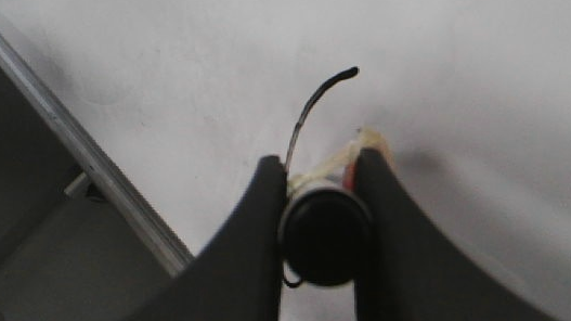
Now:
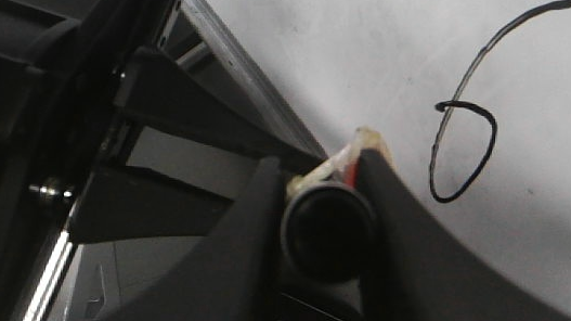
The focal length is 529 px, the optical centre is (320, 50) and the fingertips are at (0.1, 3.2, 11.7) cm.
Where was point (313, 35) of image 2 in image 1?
[158, 127]
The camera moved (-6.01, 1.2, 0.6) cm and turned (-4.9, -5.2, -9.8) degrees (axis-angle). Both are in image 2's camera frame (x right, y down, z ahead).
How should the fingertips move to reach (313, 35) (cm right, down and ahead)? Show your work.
Same point in image 1: (158, 127)
Lens distortion: small
With the camera's turn undone = (158, 127) rotated by (4.9, 5.2, 9.8) degrees = (203, 56)
Disparity in x = 203 - 313 = -110 px
Pixels from centre = 203 - 320 = -117 px
Depth = (focal length * move right - pixels from centre * move ahead) / disparity = (529 * (-6.01) - (-117) * 0.6) / (-110) = (-3179.29 - (-70.2)) / (-110) = -3109.09 / (-110) = 28.3 cm
Right of the camera = (x - centre x) * depth / focal length = (313 - 320) * 28.3 / 529 = -0.4 cm
Down from the camera = (y - centre y) * depth / focal length = (35 - 50) * 28.3 / 529 = -0.8 cm
Offset = (right, down, depth) - fingertips = (-0.4, -0.8, 28.3) - (0.1, 3.2, 11.7) = (-0.5, -4.0, 16.6) cm
Between the fingers? no
